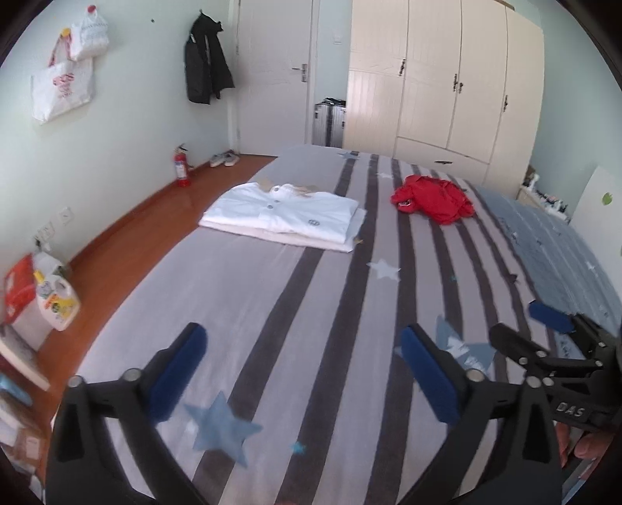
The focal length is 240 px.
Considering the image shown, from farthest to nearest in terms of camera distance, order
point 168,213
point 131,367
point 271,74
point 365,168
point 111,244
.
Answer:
point 271,74 > point 168,213 > point 111,244 > point 365,168 > point 131,367

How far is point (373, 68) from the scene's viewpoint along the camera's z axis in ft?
4.034

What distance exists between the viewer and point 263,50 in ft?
5.574

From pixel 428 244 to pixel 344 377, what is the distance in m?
0.408

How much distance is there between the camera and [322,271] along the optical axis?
461mm

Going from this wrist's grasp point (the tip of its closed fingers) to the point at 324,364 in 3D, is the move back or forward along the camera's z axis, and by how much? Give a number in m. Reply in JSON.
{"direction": "forward", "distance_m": 0.185}

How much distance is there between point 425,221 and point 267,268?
1.578ft

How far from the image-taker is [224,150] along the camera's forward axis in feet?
7.819

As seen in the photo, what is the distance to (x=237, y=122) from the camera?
90.05 inches

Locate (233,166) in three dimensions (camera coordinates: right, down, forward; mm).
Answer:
(-716, -873, 2189)

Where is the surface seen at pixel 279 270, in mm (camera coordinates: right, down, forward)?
(-50, 30, 461)

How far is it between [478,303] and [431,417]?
275 mm

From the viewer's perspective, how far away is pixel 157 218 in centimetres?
144.1

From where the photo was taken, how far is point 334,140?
5.777ft

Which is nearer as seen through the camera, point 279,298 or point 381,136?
point 279,298

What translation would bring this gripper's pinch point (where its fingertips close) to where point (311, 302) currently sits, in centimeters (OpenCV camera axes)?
(1.0, 4.6, 27.2)

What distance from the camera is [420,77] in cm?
116.4

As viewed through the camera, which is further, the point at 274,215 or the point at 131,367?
the point at 274,215

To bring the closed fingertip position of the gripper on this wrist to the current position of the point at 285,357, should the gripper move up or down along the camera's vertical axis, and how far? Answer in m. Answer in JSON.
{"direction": "down", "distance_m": 0.113}

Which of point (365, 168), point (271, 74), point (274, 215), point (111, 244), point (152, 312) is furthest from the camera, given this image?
point (271, 74)

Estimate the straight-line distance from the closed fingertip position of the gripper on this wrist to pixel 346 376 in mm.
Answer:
223

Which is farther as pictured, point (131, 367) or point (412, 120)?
point (412, 120)

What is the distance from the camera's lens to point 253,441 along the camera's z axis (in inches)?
8.80

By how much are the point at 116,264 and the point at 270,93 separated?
2049 millimetres

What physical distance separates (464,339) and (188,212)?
1675 millimetres

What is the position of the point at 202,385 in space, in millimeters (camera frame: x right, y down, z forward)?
(-143, 182, 276)

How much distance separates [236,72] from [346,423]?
110.52 inches
